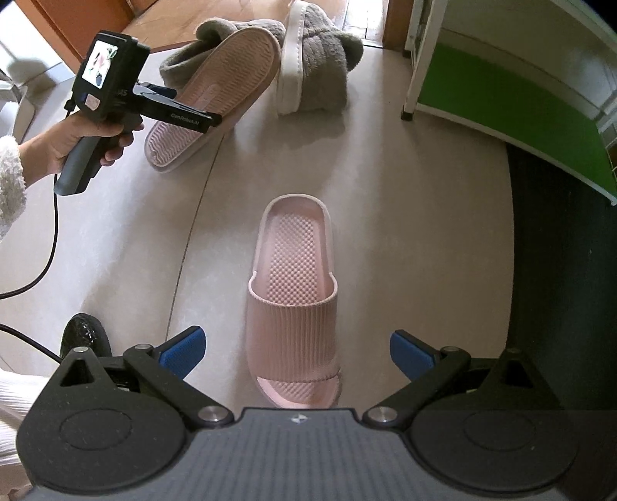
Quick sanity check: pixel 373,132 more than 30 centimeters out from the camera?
Yes.
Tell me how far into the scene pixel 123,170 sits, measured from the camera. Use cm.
38.7 centimeters.
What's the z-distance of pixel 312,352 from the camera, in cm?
25.6 centimeters.
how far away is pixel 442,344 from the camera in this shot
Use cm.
30.0 centimeters.
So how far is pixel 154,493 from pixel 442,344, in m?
0.333 meters.
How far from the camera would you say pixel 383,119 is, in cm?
36.7 centimeters.
